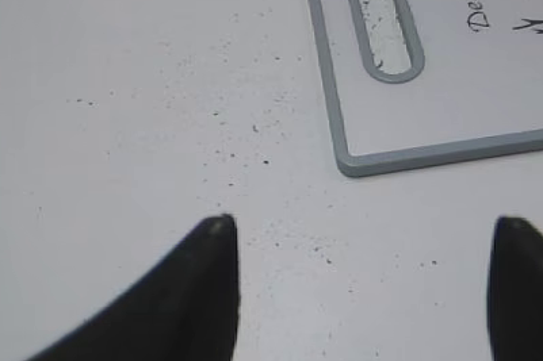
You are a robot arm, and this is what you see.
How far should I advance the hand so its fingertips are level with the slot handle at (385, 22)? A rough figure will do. About 322mm
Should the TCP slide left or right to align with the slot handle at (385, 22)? Right
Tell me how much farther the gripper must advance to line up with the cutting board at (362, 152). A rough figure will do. About 236mm
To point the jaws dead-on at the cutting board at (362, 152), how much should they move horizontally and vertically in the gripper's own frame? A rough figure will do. Right 2mm / down 91mm
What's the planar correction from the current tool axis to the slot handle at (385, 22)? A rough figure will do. Right 18mm / down 39mm
